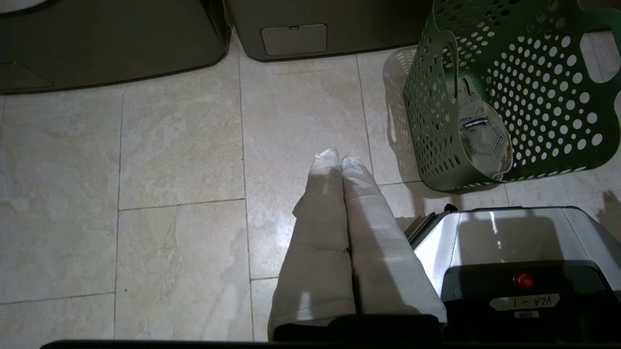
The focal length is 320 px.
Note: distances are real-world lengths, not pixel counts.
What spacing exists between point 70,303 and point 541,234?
40.43 inches

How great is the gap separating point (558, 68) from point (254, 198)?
27.61 inches

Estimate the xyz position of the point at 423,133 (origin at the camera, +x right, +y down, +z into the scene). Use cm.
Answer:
(25.4, -9.6, 70.5)

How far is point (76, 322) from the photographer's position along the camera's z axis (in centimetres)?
75.4

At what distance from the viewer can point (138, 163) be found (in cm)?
83.2

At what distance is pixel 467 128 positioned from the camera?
0.759 m

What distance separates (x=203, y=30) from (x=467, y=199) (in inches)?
30.12

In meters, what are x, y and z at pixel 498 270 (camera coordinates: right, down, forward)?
(0.316, 0.157, 0.524)

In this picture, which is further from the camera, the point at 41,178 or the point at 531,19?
the point at 41,178

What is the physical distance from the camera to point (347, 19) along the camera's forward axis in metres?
0.732

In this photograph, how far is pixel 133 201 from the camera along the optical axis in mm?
812

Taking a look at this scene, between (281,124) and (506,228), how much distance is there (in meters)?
0.562

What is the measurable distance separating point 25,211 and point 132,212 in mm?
282

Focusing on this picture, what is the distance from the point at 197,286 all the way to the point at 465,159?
652 millimetres

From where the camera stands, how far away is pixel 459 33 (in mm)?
709

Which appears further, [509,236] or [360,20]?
[360,20]

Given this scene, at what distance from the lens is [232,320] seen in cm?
74.4

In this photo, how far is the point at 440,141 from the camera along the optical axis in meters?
0.598

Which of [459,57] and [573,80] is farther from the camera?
[459,57]

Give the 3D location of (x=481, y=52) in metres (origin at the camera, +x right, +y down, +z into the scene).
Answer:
(0.423, -0.306, 0.774)

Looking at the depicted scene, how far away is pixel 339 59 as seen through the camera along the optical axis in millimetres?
881
